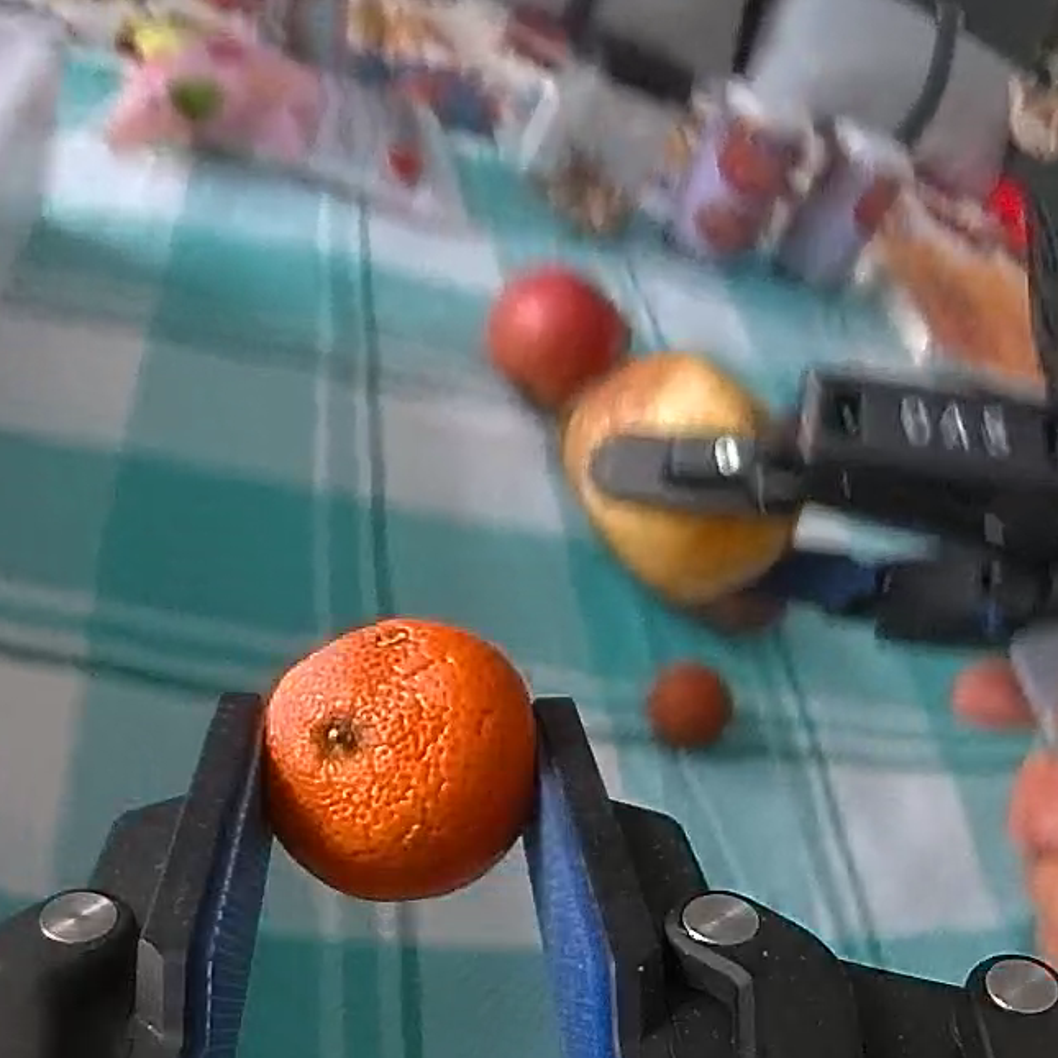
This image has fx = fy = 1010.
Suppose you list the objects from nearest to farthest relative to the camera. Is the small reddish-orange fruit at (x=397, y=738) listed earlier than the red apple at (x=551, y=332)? Yes
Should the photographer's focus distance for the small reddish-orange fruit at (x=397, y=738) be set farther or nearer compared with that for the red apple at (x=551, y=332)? Nearer
